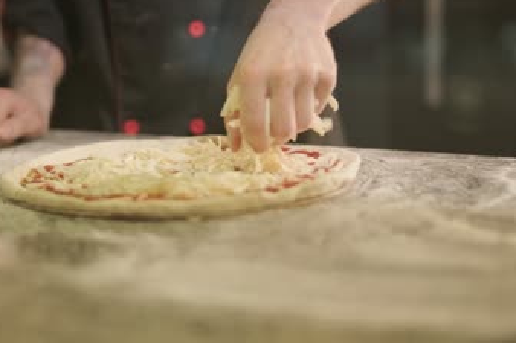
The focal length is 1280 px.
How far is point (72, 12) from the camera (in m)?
1.63
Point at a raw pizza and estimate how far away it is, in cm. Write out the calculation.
Position in the image: (177, 179)
Edges: (0, 185), (354, 173)
Span in pixels = √((354 − 0)² + (185 − 173)²) = 354 px
True span ≈ 32.0 cm
Depth = focal length × true span ÷ span in pixels = 1280 × 32.0 ÷ 354 = 115.7 cm
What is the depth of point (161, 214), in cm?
107.5
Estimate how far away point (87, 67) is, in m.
1.63
